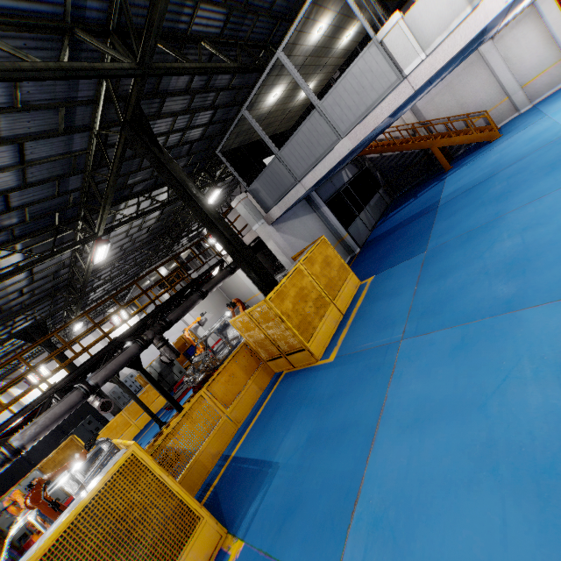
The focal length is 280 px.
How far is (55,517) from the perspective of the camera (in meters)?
6.69

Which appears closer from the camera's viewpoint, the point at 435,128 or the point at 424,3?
the point at 424,3

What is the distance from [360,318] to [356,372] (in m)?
2.22

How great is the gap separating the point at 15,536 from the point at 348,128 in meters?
21.1

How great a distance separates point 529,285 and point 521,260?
0.87 m

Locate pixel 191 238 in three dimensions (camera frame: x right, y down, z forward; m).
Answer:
(-9.98, -4.67, 31.47)

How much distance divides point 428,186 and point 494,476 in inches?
615

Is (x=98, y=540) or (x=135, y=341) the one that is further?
(x=135, y=341)

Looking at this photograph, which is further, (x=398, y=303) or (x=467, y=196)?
(x=467, y=196)

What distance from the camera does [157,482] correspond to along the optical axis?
4.52 meters

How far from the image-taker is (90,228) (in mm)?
11609

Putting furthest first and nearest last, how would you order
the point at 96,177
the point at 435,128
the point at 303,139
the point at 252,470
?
1. the point at 435,128
2. the point at 96,177
3. the point at 303,139
4. the point at 252,470

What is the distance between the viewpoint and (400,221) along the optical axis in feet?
44.3

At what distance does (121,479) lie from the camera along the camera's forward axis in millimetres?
4270

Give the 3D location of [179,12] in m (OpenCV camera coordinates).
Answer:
(-2.58, -6.82, 7.14)

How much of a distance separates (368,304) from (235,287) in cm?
1360

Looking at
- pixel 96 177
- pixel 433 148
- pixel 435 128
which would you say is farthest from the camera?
pixel 435 128

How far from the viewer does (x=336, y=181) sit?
15.7 metres

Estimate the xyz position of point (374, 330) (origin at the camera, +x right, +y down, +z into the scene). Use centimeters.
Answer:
(232, 122, 690)

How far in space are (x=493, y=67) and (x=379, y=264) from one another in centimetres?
1264

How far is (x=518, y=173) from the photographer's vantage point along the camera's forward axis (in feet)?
28.2

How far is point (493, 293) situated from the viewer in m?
5.07

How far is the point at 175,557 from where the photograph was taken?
4297 mm
